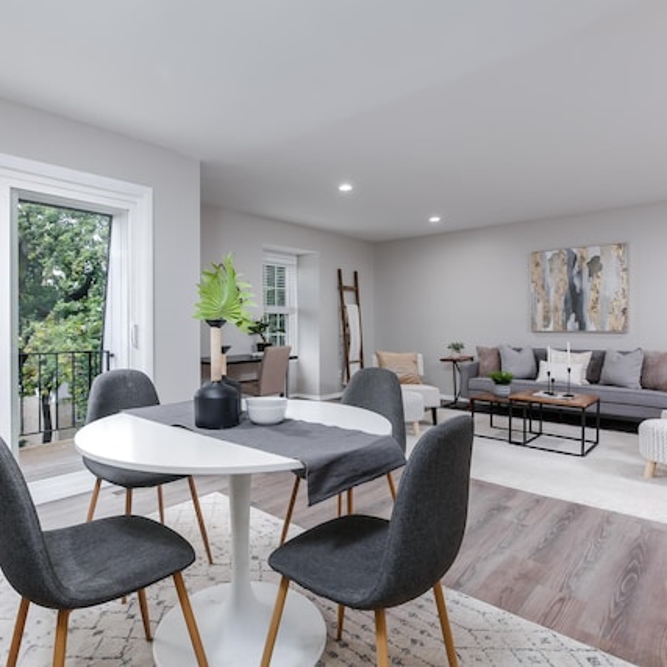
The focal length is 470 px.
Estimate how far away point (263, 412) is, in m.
1.716
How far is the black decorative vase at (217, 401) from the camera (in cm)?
165.9
